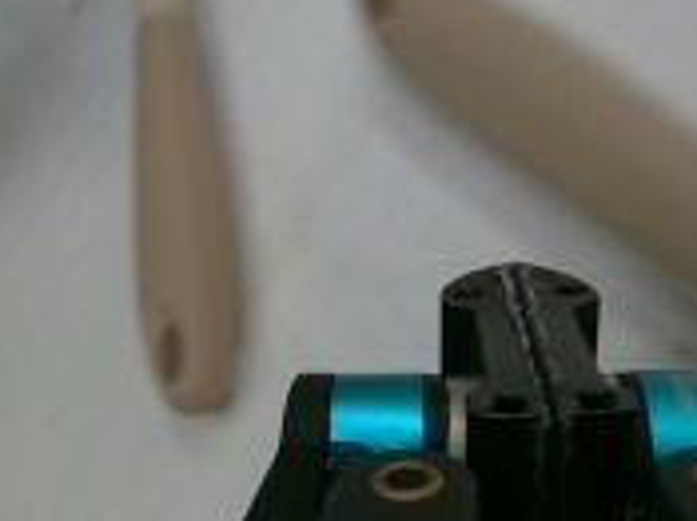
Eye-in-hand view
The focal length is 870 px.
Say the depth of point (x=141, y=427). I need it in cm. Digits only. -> 20.3
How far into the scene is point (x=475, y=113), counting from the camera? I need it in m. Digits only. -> 0.153
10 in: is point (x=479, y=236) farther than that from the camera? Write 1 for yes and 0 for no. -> 0
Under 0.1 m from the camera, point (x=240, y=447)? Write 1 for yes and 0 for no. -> 0
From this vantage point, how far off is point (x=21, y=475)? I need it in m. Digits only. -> 0.232
